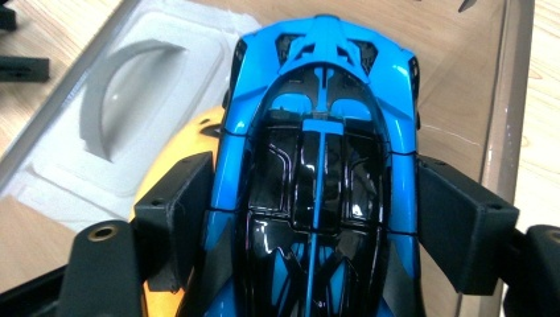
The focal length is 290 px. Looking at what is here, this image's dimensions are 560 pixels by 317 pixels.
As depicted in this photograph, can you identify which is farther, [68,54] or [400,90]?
[68,54]

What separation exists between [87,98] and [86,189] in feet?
0.31

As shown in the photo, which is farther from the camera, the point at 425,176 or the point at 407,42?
the point at 407,42

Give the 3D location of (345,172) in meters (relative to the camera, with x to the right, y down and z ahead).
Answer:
(0.019, 0.004, 0.084)

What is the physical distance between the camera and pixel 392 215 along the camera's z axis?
0.268 ft

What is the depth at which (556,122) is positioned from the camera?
224mm

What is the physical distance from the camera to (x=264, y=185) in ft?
0.28

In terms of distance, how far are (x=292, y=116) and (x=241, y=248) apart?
4.2cm

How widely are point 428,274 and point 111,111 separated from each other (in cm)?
29.5

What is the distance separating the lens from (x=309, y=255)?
78mm

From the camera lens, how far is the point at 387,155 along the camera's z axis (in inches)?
3.39

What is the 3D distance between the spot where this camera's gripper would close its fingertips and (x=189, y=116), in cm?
17.5

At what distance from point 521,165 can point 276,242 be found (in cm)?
22.8

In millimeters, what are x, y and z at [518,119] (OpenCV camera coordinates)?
(191, -31, 228)

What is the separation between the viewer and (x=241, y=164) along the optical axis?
85mm

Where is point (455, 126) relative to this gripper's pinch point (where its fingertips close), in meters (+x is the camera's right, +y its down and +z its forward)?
(0.133, -0.032, 0.119)

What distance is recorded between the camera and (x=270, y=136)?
89 mm

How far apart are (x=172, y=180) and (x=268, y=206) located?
1.07 inches

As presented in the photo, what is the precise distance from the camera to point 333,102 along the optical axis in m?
0.09

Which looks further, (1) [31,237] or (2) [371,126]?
(1) [31,237]

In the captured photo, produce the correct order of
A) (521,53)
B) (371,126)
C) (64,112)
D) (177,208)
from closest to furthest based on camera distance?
(177,208) → (371,126) → (521,53) → (64,112)

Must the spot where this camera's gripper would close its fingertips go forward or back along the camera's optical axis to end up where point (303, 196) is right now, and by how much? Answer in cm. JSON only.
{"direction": "back", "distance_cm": 3.1}

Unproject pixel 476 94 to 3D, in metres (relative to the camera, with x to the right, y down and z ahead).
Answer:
(0.165, -0.053, 0.240)

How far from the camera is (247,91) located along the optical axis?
9.2cm

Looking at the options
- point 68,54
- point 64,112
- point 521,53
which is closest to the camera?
point 521,53

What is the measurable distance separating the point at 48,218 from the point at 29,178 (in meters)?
0.04

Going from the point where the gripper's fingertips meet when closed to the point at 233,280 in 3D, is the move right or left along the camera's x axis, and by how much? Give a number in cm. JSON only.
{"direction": "left", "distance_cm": 2.1}
